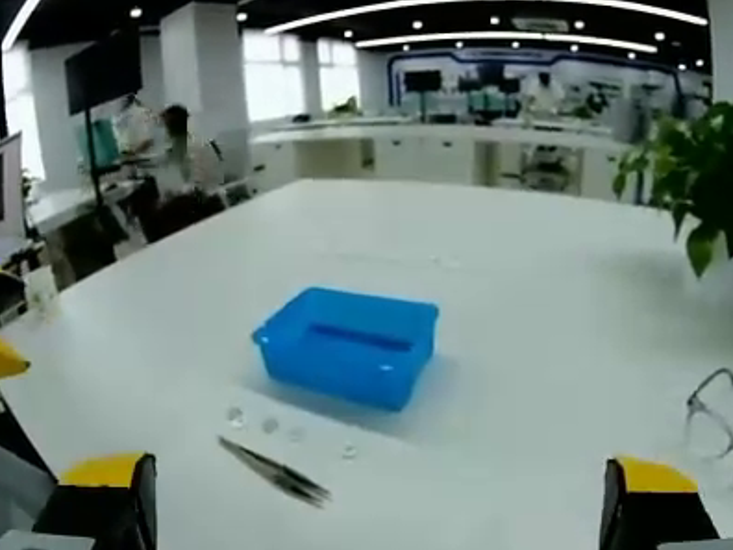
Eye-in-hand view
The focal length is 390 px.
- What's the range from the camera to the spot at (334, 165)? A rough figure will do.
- roughly 381 centimetres
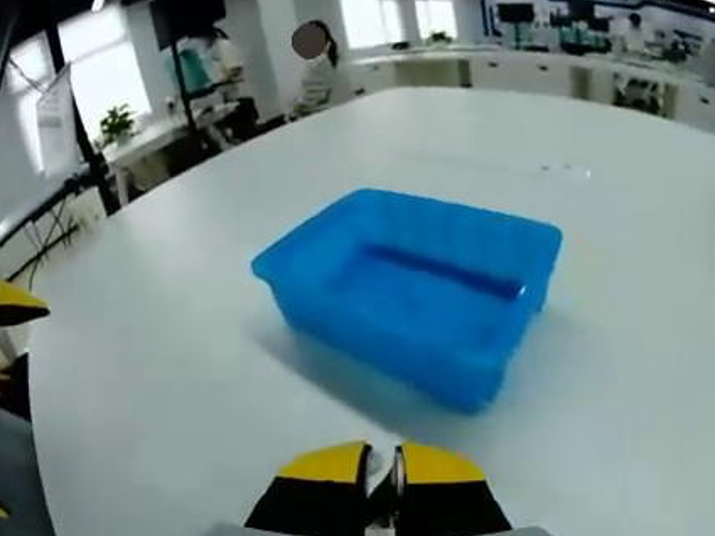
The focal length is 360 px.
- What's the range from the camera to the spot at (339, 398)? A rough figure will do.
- roughly 19 centimetres
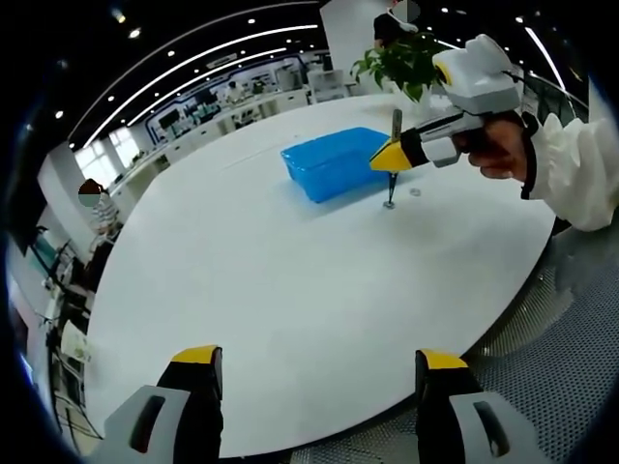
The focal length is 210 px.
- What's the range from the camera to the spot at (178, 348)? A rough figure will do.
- roughly 17 centimetres
